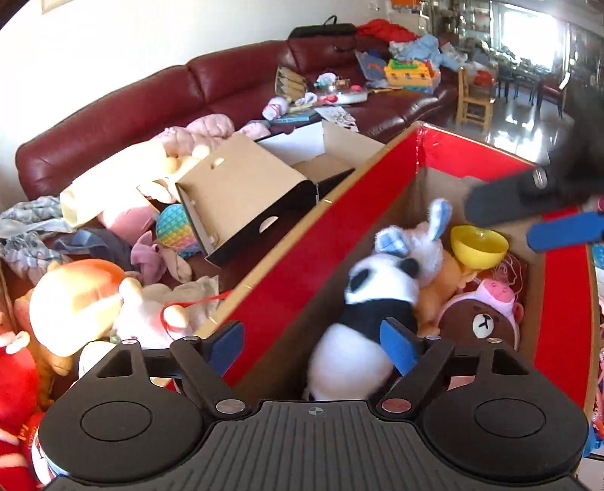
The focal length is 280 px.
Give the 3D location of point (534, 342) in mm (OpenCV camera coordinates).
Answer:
(206, 78, 192)

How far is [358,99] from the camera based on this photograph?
1.377 meters

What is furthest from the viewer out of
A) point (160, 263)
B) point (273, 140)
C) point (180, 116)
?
point (180, 116)

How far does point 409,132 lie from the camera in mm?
335

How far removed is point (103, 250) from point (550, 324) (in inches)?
30.59

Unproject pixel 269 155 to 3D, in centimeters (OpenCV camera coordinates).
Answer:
(-9.6, -22.6, 58.9)

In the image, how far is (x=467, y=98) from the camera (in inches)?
78.76

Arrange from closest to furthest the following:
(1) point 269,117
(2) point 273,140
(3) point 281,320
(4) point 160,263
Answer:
1. (3) point 281,320
2. (4) point 160,263
3. (2) point 273,140
4. (1) point 269,117

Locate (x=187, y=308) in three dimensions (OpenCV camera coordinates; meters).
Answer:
(-0.173, 0.071, 0.360)

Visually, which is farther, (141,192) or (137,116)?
(137,116)

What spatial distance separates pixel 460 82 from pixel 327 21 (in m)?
1.297

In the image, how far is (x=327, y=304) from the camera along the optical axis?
291 mm

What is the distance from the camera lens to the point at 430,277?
300 mm

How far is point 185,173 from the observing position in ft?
2.079

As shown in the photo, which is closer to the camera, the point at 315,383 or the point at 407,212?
the point at 315,383

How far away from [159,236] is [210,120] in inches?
27.49

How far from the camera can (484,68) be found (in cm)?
201.1

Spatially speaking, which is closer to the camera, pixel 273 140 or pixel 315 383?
pixel 315 383

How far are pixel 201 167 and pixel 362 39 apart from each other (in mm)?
2033

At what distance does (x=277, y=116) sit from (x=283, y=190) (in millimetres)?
896

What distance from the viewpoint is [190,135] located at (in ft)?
3.042

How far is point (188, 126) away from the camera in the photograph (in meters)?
0.979

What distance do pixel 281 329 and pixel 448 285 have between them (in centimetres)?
23.4
